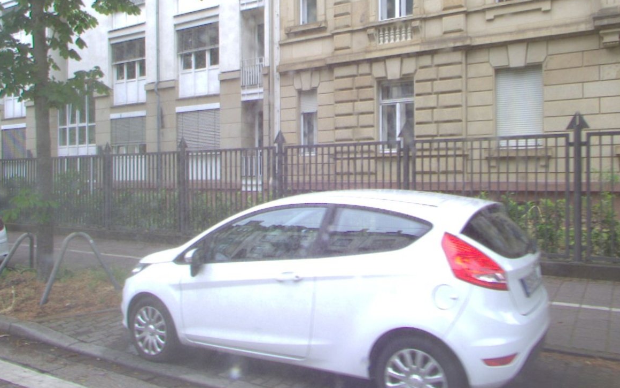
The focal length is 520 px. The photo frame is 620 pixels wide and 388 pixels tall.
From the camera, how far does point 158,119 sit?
789 inches

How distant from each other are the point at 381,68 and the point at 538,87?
4.23 metres

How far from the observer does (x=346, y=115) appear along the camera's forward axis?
1564 cm

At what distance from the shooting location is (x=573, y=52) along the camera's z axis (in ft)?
40.9

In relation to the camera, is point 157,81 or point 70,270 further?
point 157,81

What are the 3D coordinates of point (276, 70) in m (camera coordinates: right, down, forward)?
(-1.11, -3.91, 17.17)

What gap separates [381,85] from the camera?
602 inches

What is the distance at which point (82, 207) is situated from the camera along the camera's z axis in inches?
540

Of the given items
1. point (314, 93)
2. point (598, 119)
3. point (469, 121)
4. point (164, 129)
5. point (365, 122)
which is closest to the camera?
point (598, 119)

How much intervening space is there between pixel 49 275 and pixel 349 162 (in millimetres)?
9874

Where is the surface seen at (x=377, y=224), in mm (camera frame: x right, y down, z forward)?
(580, 251, 4523)

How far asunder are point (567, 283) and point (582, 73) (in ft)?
23.9

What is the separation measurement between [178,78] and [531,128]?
12.6m

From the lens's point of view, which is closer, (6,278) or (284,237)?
(284,237)

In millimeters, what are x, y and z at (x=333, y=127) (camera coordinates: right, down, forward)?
(720, -1953, 16053)

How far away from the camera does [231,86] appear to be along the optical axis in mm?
18091

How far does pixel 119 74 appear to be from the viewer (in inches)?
887

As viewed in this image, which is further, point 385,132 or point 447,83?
point 385,132

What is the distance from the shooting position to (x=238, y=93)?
18.0 meters

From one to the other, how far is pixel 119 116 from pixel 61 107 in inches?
591

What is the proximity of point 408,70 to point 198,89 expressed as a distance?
8.30m

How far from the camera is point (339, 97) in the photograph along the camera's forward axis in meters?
15.7

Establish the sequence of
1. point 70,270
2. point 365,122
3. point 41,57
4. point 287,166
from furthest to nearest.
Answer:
point 365,122 > point 287,166 > point 70,270 > point 41,57
